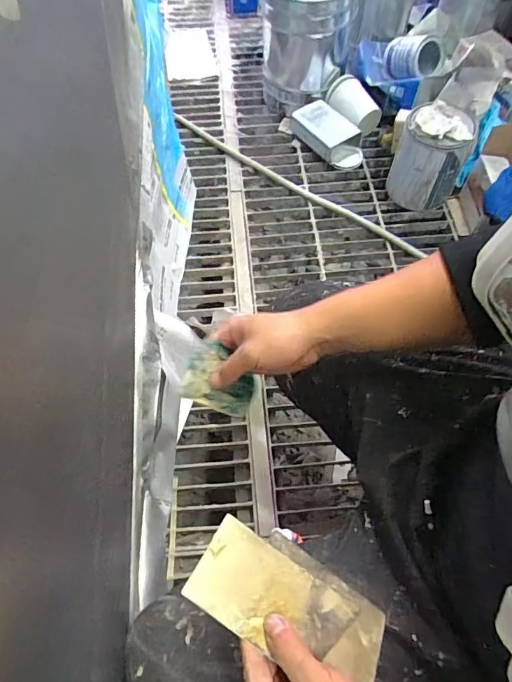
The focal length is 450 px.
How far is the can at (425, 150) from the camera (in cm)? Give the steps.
Opposite edges: (446, 104), (411, 211)
Physical span ≈ 27.3 cm
Span in pixels = sqrt((446 - 411)^2 + (211 - 104)^2) = 113 px
Depth = focal length * physical span / span in pixels = 450 * 27.3 / 113 = 108.7 cm
